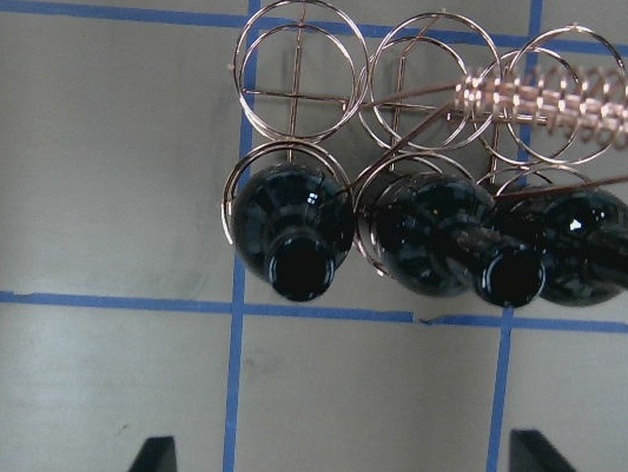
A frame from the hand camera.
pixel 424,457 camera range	47 centimeters
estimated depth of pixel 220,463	46 centimeters
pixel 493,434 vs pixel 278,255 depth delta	21 centimeters
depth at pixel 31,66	42 centimeters
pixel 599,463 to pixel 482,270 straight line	35 centimeters
